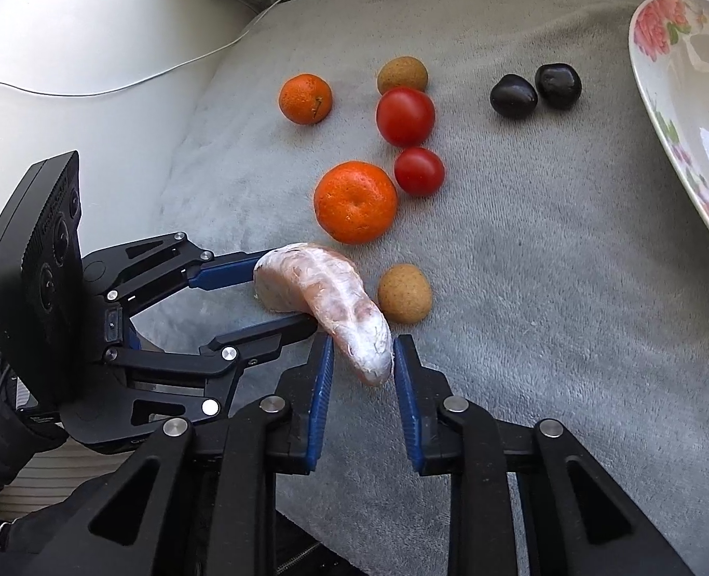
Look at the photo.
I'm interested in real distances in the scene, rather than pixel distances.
Question: Can you measure pixel 365,397 to pixel 142,302?
Answer: roughly 5.3 inches

Question: I'd like to know the distance between pixel 172,46 and pixel 103,259.
Answer: roughly 12.0 inches

Question: How far back from the lens is pixel 172,46?
Answer: roughly 10.2 inches

Question: Work out how far pixel 602,359 is from the camera's viewpoint.
Answer: roughly 4.0 inches

Question: please estimate depth for pixel 133,271
Answer: roughly 6.2 inches

Question: Does pixel 453,113 fall at a range of less than 10 inches from the camera?
Answer: yes

Question: Guess how far pixel 365,397 is from the lens.
Answer: roughly 6.1 inches

